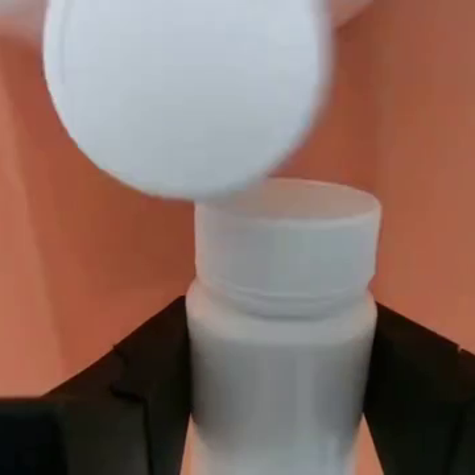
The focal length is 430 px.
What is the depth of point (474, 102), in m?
0.122
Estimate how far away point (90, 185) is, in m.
0.124
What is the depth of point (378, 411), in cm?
8.5
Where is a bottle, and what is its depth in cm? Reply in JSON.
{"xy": [280, 298], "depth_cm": 7.2}
